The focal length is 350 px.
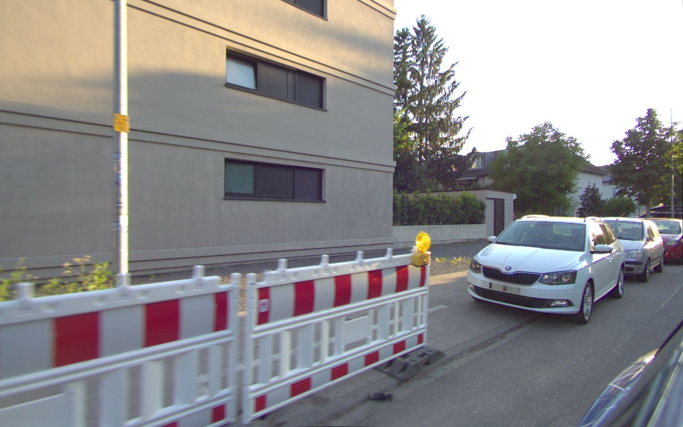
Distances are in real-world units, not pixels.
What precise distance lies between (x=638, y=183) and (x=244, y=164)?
2576 centimetres

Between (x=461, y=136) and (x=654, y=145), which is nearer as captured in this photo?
(x=654, y=145)

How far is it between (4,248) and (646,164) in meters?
30.7

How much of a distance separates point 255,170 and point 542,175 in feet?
86.4

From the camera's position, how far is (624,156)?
23.5m

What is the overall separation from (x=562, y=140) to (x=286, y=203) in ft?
94.8

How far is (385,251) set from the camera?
1290 centimetres

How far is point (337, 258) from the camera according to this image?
11.1m

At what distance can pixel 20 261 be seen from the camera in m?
6.68

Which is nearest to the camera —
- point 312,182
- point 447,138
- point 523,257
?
point 523,257

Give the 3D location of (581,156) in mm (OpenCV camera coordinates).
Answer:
(20776, -4383, 30035)

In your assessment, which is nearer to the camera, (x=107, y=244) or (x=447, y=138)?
(x=107, y=244)

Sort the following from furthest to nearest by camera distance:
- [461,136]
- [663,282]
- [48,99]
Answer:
[461,136] → [663,282] → [48,99]

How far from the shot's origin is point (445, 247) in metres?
14.6

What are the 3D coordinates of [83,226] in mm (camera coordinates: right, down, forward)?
(-5225, 331, 7270)

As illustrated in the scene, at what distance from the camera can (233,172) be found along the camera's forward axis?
9.76 m

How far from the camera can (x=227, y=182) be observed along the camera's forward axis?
31.7 feet

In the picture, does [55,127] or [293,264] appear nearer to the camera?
[55,127]

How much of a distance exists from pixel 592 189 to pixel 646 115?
11.1 meters

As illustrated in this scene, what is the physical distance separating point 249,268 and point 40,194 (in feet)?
14.9

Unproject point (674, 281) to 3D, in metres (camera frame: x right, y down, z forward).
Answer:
(7.74, 1.60, 8.09)

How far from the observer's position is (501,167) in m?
30.3

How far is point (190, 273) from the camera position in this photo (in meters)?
8.37
